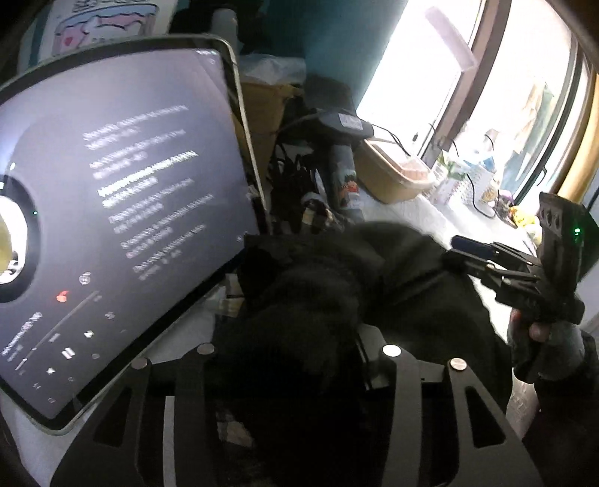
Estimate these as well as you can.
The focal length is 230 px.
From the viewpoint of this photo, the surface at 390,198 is 0.327 m away.
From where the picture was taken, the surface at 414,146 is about 0.413 m away.
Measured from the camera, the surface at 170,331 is 0.136 m away.
